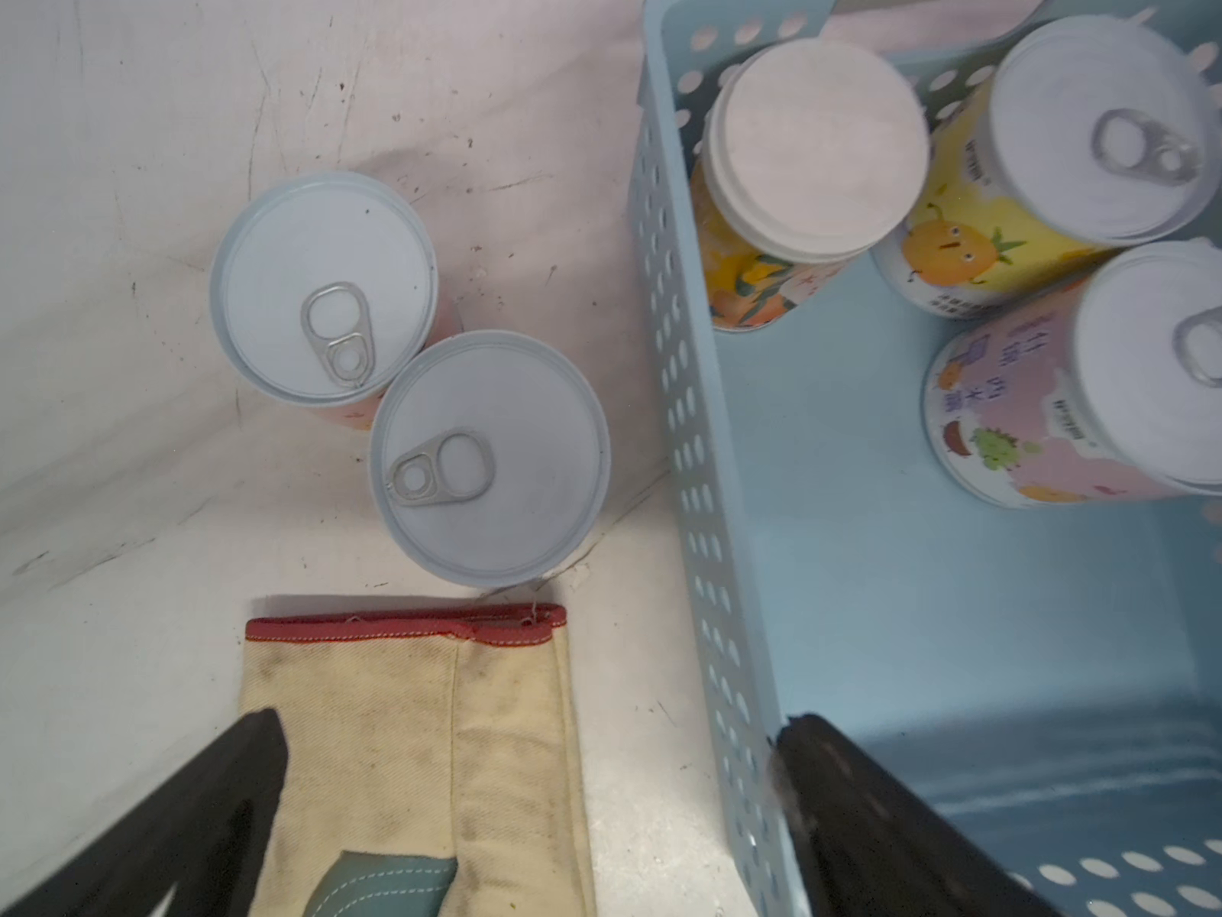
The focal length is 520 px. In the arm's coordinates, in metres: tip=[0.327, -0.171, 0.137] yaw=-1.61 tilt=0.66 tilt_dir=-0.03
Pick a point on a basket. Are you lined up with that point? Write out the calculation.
Basket: pixel (1046, 660)
Going straight down, the gripper lands at: (539, 652)
Offset right in the image ≈ 0.203 m
Offset up in the image ≈ -0.005 m
Image right, in the arm's axes = (cos(yaw), sin(yaw)) = (cos(-1.61), sin(-1.61)) = (-0.039, -0.999)
Image up, in the arm's axes = (-sin(yaw), cos(yaw)) = (0.999, -0.039)
Move = offset right * image right + offset up * image up = 0.203 * (-0.039, -0.999) + (-0.005) * (0.999, -0.039) = (-0.013, -0.203) m
Goal = tip + move = (0.327, -0.171) + (-0.013, -0.203) = (0.314, -0.374) m
Distance to move = sqrt((-0.013)^2 + (-0.203)^2) = 0.203 m
Lined up (within 0.02 m)? 0.203 >= 0.02, so no
